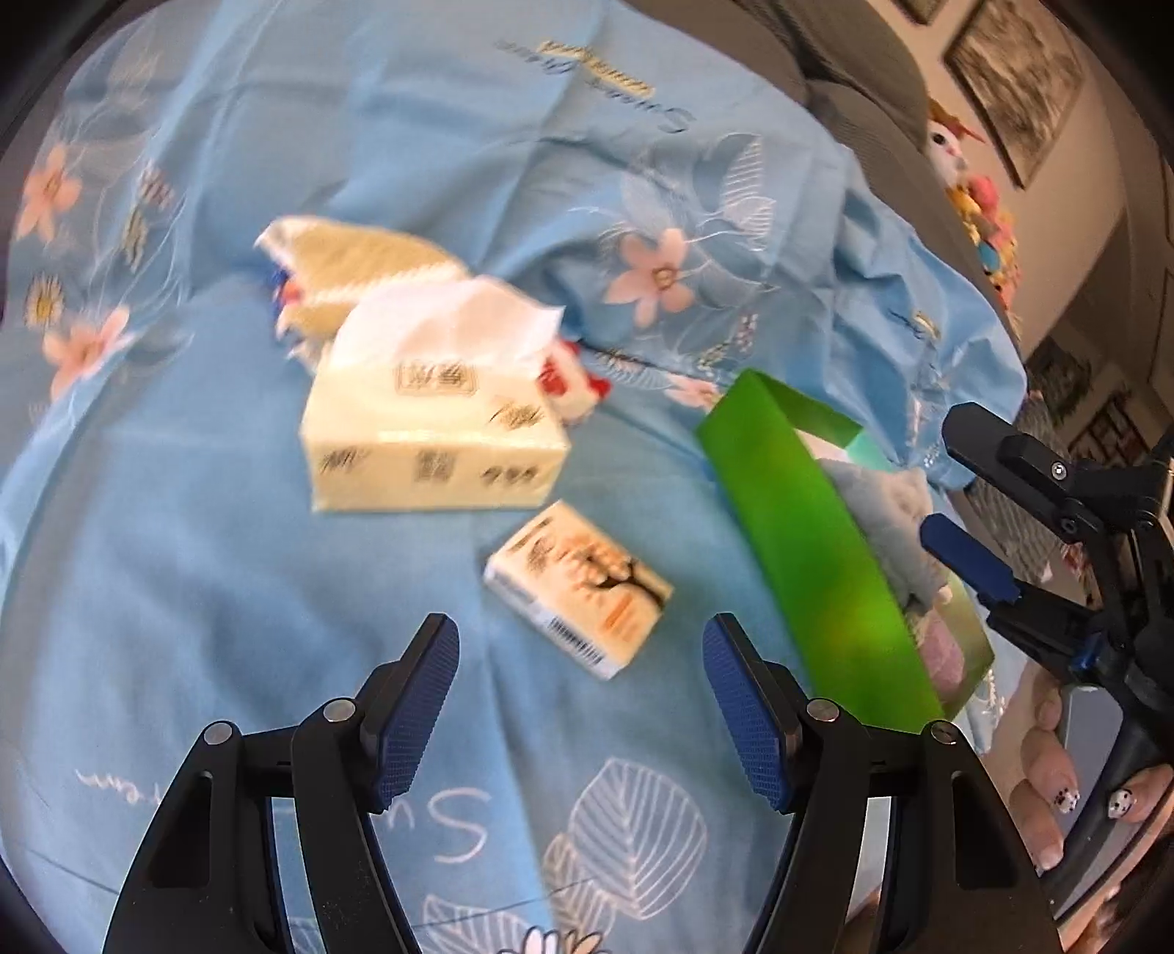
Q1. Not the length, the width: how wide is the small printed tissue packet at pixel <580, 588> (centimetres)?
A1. 7.2 cm wide.

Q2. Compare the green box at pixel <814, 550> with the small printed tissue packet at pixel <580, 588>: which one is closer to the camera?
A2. The small printed tissue packet is nearer the lens.

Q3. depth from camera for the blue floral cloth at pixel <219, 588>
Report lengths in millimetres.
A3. 145 mm from the camera.

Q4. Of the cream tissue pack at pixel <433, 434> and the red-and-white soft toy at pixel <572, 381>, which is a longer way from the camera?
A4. The red-and-white soft toy, I'd say.

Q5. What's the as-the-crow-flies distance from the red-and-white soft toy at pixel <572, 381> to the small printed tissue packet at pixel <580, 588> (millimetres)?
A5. 150 mm or so.

